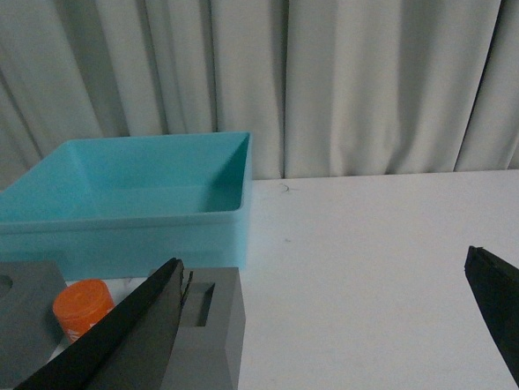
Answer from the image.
For someone facing the camera, would it be right to tell them the cylinder near (x=85, y=310) is on their left compared to the rectangular-recess cube near (x=211, y=328)?

no

Is it accurate to tell a viewer of this photo that the rectangular-recess cube near (x=211, y=328) sits on the left side of the cylinder near (x=85, y=310)?

no

